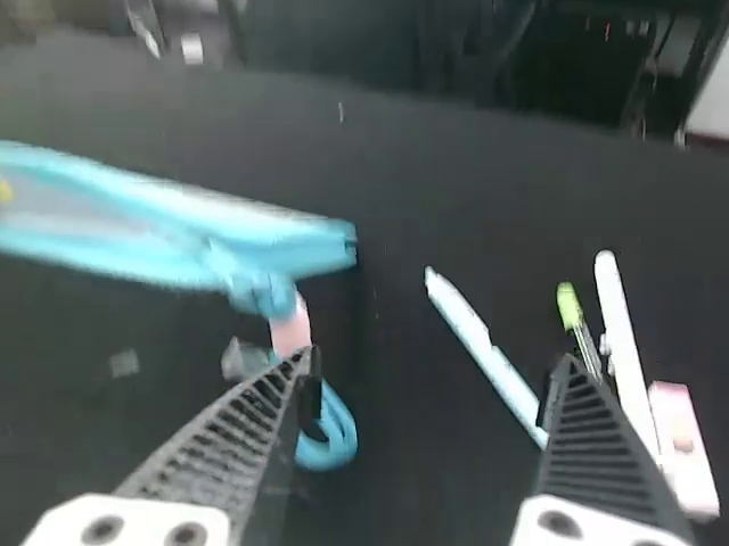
(1) Ranking the point at (605, 307) and the point at (87, 274) by distance from the camera, which comes out farther?
Solution: the point at (87, 274)
(2) Ranking the point at (349, 106) and the point at (644, 470) by distance from the camera, which comes out farther?
Solution: the point at (349, 106)
(3) Ranking the point at (587, 466) and the point at (130, 357) by distance from the camera, which comes out farther?
Solution: the point at (130, 357)
(4) I want to know how far the point at (269, 175) is from the camera.
Solution: around 41.8 cm
(5) Please compute the straight-line distance between the point at (587, 466) and the point at (644, 470).
Solution: around 0.9 cm
